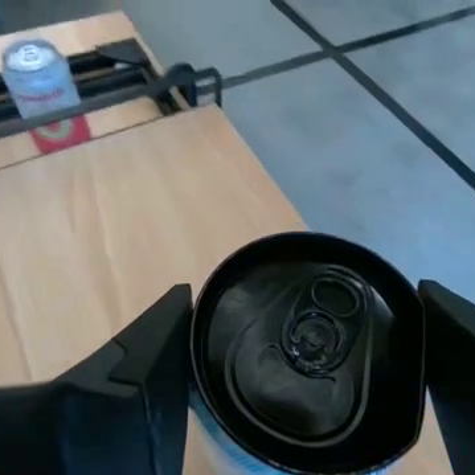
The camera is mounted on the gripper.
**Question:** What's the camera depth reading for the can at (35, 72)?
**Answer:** 42.9 cm or so.

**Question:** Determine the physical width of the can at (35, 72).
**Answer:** Best guess: 6.5 cm.

